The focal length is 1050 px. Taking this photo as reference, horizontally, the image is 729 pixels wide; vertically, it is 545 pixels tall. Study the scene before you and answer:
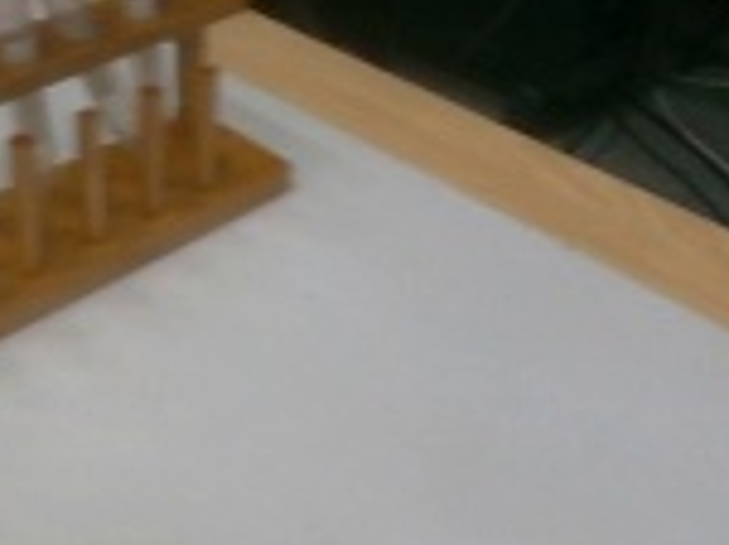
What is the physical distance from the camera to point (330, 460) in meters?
0.35

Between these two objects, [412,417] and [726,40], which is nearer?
[412,417]

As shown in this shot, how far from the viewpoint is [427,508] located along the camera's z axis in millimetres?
344

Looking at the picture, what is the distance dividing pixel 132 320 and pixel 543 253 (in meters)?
0.18

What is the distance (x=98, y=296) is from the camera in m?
0.41

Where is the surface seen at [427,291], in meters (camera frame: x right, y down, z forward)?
(0.023, 0.008, 0.434)

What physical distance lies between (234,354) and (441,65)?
1.37 meters

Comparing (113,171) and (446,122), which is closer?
(113,171)

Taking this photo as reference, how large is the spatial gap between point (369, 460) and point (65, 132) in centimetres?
25.0

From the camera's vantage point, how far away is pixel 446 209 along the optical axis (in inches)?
18.99

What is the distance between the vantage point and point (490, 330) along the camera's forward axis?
0.42m

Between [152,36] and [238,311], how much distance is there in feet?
0.38

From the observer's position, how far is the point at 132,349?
38.6 cm

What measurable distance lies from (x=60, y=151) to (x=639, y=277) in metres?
0.27

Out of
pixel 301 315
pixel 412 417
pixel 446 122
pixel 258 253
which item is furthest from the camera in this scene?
pixel 446 122

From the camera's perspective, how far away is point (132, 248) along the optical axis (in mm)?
415

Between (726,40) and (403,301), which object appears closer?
(403,301)

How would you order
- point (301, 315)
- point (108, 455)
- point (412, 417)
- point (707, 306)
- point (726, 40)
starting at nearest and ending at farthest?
1. point (108, 455)
2. point (412, 417)
3. point (301, 315)
4. point (707, 306)
5. point (726, 40)

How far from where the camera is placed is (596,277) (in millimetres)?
453

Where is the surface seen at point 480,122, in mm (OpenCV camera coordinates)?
(60, -81, 593)

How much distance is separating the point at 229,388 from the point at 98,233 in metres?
0.09

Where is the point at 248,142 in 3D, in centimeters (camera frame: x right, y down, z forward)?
(-5.4, -6.0, 48.2)

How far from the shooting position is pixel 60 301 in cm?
39.5
